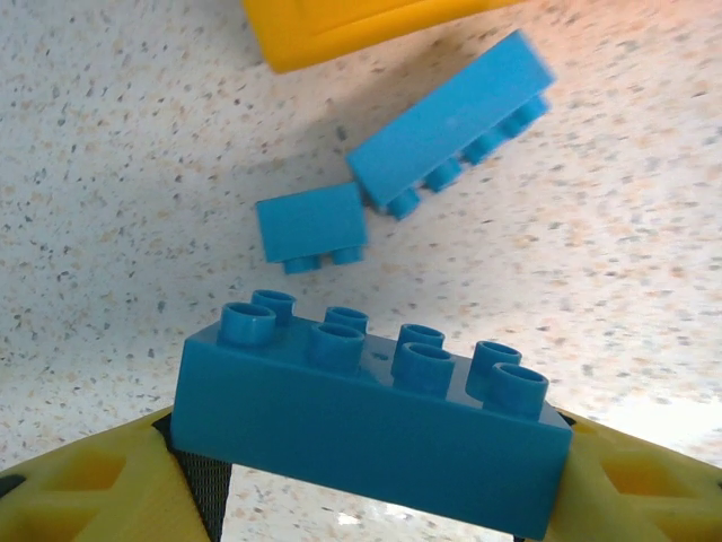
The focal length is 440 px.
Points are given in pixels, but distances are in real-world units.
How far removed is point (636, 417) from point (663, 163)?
0.09 metres

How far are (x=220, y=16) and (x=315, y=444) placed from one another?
162mm

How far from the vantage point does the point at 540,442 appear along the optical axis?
0.07 meters

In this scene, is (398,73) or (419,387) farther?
(398,73)

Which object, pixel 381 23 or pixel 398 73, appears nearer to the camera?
pixel 381 23

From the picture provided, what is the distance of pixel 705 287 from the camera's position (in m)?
0.15

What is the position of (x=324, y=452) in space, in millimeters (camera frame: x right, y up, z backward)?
(-6, -29, -71)

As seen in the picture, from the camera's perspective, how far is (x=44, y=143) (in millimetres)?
170

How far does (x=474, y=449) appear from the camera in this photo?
69 millimetres

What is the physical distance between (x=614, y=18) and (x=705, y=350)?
0.12 meters

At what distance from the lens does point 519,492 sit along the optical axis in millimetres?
69

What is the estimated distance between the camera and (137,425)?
0.08m

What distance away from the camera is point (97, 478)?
0.07m

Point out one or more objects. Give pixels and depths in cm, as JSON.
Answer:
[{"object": "blue brick", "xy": [372, 418], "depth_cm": 7.0}]

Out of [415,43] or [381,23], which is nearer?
[381,23]

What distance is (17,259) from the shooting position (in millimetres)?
172

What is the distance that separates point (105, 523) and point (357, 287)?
4.61 inches

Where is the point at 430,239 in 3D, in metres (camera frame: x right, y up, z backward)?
(0.025, 0.011, -0.161)
